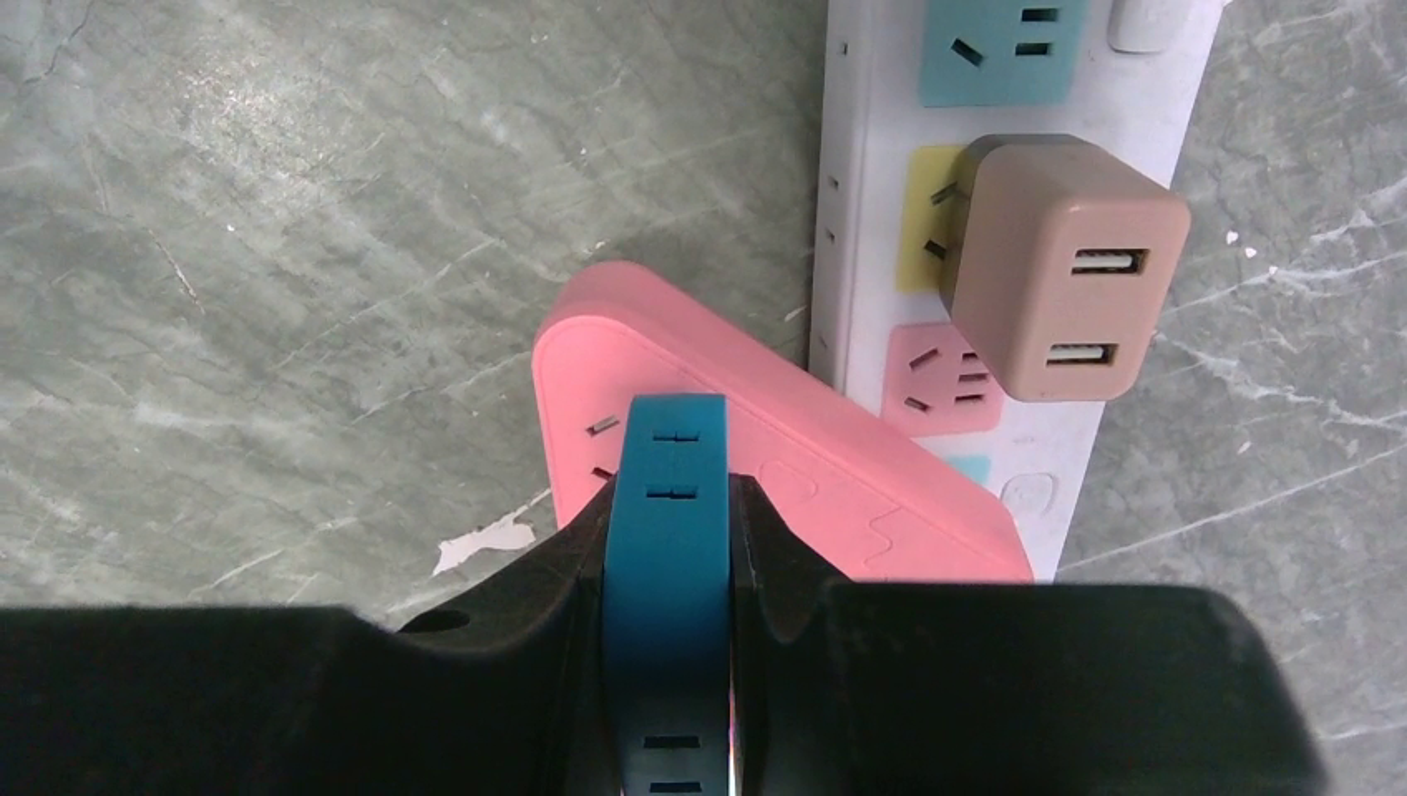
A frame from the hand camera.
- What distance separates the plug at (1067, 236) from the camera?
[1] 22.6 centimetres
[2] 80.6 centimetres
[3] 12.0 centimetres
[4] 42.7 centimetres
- [3]
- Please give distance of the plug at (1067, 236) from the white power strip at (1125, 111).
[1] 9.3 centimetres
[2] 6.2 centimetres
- [2]
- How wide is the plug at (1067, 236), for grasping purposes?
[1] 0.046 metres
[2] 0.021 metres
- [1]
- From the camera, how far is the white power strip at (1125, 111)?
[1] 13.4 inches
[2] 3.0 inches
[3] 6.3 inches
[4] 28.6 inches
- [3]
